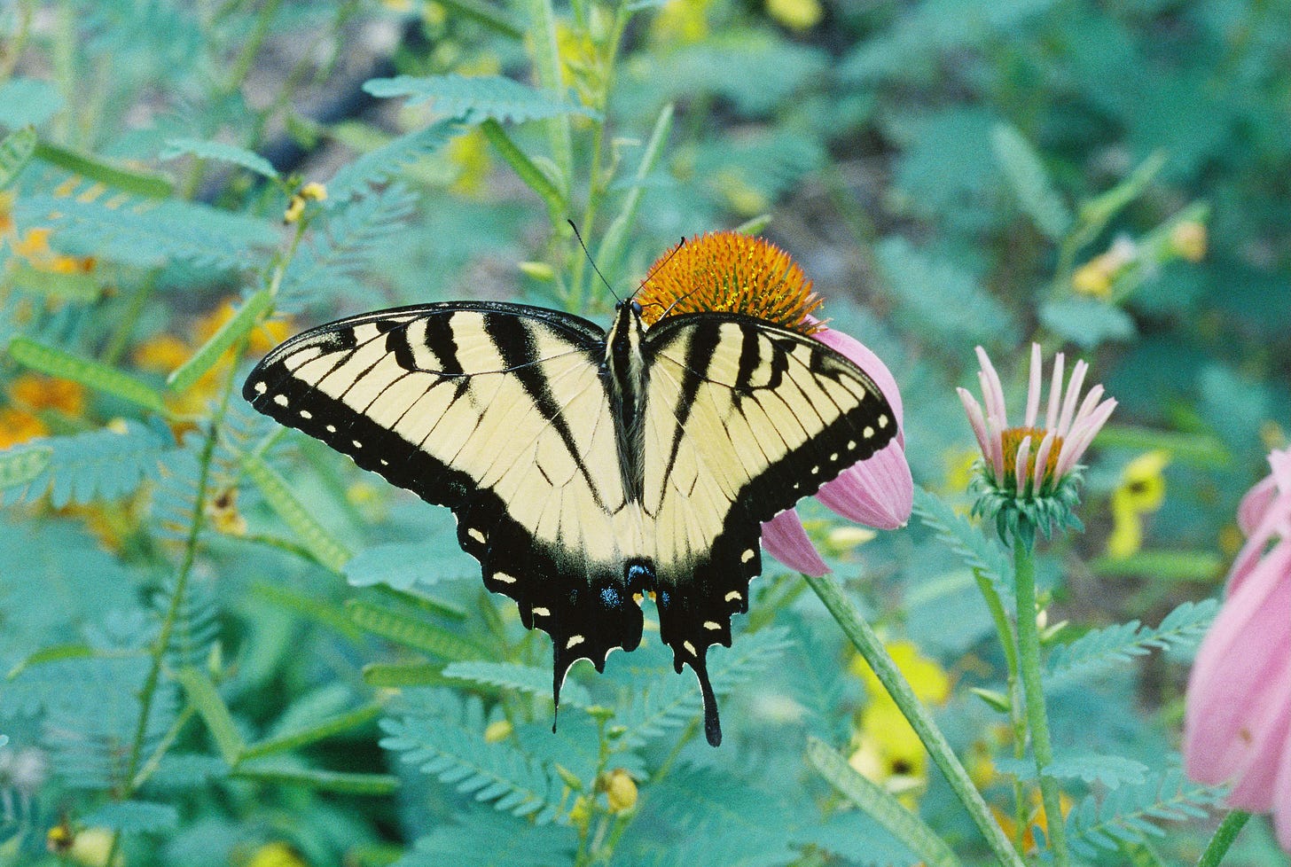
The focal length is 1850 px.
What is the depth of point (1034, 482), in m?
0.251
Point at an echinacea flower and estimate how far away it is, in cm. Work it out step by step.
Position in the image: (786, 308)
Opposite edges: (707, 235), (885, 529)
Apparent span = sqrt((885 - 707)^2 + (529 - 235)^2) = 344 px
True span: about 5.2 cm
Distance from the camera = focal length * true span / apparent span = 1850 * 5.2 / 344 = 28.0 cm
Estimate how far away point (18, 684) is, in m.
0.310
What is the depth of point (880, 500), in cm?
25.6
